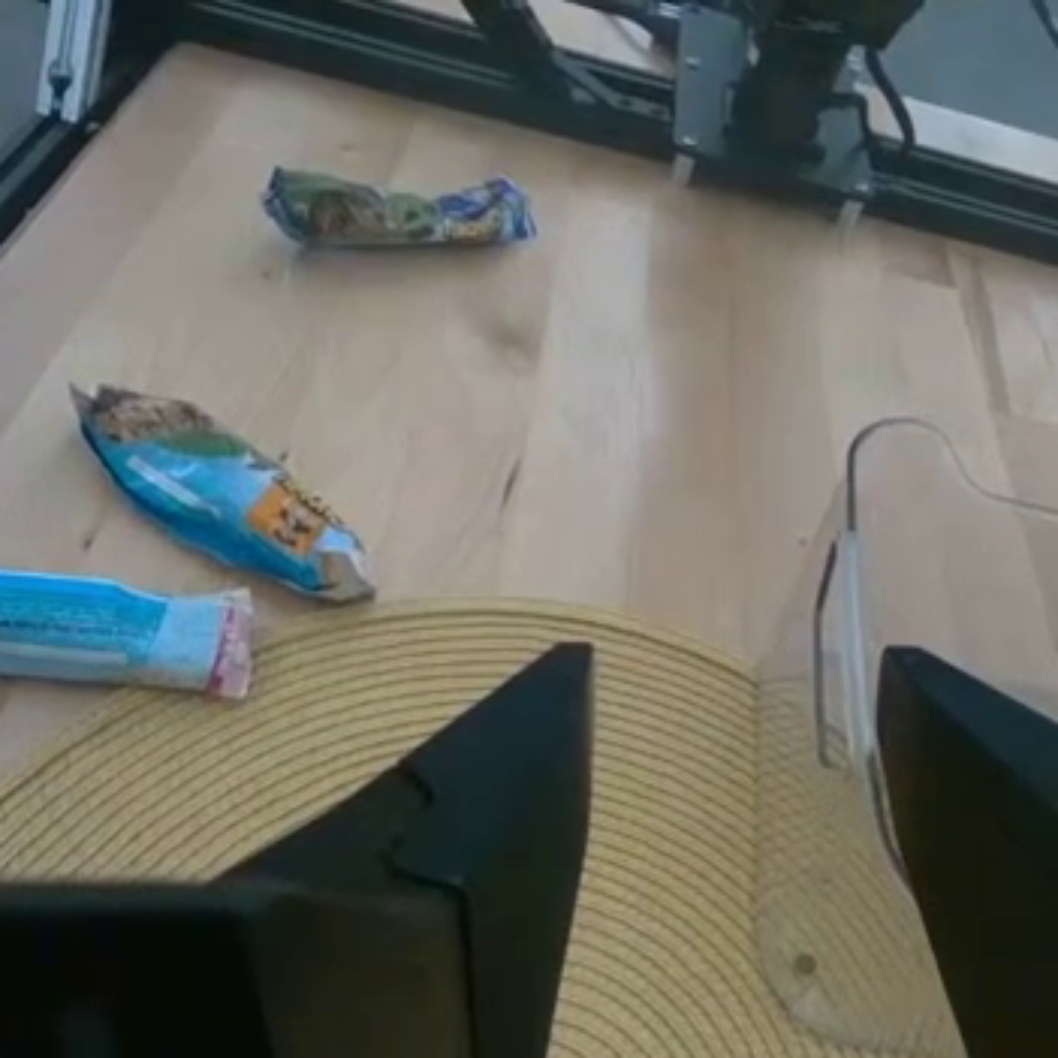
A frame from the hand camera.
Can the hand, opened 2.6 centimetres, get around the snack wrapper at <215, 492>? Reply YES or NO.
NO

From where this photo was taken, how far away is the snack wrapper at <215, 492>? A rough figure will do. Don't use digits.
thirty-three centimetres

